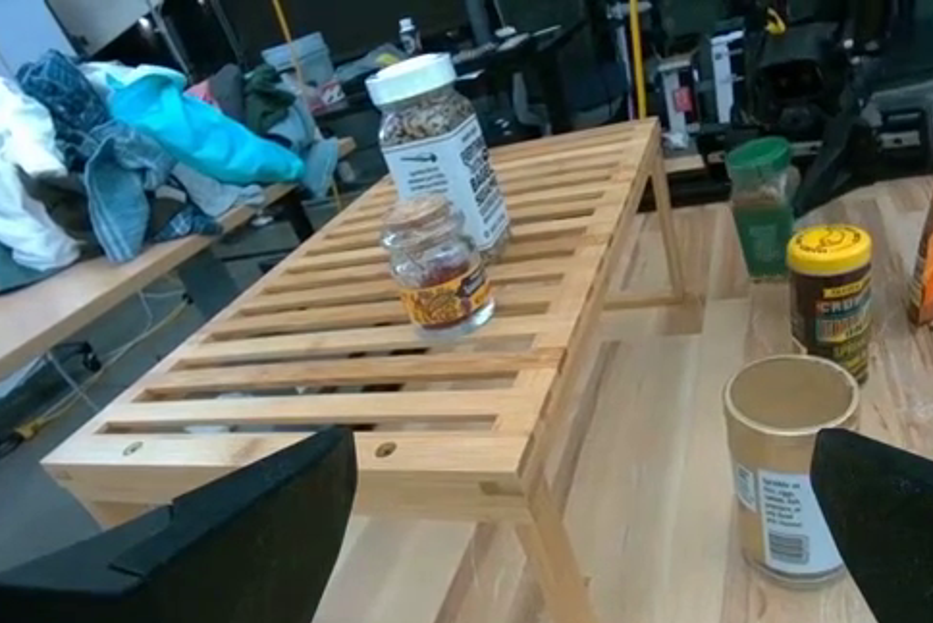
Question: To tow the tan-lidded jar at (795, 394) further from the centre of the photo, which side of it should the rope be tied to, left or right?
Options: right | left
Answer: right

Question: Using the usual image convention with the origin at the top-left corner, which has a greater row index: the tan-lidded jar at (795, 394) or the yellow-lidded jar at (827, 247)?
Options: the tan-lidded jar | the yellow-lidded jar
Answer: the tan-lidded jar

